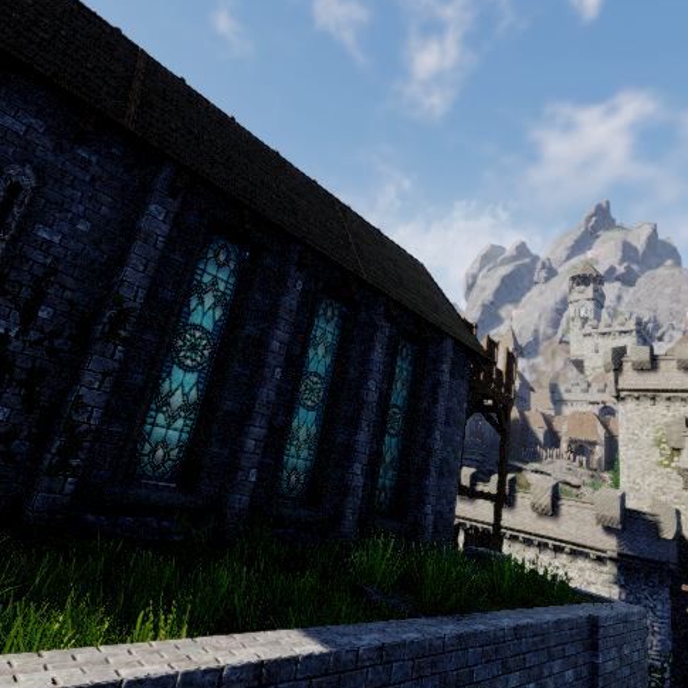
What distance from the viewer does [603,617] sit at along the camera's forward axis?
351 inches

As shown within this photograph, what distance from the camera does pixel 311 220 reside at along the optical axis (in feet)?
35.3

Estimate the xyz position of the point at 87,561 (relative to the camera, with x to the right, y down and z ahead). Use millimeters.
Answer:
(-3282, 2748, 5981)

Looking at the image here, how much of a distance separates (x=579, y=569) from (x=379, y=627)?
99.3ft

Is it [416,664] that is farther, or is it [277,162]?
[277,162]

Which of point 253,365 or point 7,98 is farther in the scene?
point 253,365

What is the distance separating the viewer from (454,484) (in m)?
14.1

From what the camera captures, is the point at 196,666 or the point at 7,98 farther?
the point at 7,98

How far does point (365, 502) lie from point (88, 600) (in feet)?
24.2

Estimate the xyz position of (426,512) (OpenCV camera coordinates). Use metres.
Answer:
(2.15, 4.39, 12.31)

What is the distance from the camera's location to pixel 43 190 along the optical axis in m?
6.70

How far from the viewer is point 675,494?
33.3 m

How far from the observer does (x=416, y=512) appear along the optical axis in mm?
12379

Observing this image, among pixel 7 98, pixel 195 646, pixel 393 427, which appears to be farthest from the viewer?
pixel 393 427

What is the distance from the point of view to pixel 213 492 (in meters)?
8.26

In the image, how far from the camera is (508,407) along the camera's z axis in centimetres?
2113

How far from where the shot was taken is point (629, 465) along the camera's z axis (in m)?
35.8

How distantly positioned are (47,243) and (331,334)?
19.7 ft

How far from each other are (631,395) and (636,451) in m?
4.39

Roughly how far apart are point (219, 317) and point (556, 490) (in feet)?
99.4

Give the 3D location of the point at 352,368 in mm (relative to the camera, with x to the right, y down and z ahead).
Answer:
(196, 549, 10977)

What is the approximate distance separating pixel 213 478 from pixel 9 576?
11.8 feet

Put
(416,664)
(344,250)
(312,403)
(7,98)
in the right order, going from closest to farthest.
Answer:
(416,664) → (7,98) → (312,403) → (344,250)
